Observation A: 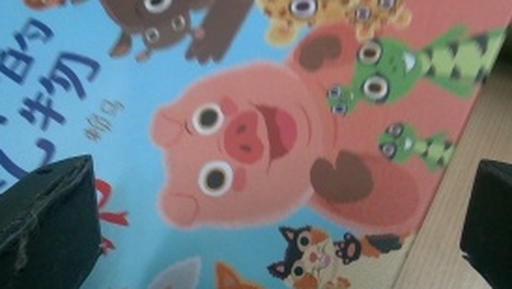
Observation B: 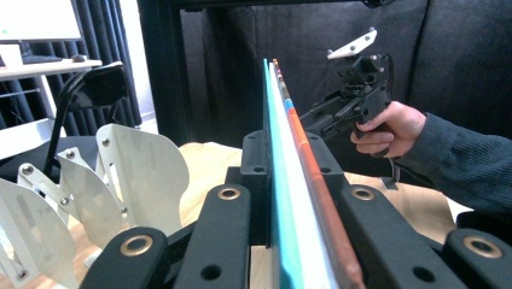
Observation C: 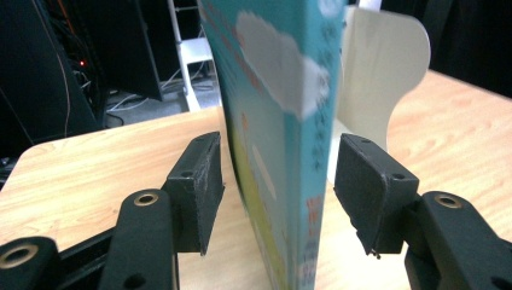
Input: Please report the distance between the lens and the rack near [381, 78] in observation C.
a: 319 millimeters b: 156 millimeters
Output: a
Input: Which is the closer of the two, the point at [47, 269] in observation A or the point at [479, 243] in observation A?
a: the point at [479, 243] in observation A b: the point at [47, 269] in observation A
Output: b
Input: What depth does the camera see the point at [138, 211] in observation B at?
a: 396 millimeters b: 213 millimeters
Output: a
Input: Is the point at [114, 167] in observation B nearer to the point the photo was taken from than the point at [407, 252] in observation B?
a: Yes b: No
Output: b
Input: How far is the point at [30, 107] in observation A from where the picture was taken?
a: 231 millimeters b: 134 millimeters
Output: b
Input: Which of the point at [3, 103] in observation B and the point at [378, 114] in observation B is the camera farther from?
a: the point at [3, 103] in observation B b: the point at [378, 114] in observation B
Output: a
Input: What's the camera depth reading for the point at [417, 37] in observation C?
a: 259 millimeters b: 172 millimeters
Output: a
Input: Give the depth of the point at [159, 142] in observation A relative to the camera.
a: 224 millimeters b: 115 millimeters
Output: b
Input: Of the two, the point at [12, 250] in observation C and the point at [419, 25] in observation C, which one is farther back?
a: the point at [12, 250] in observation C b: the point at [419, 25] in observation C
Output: b
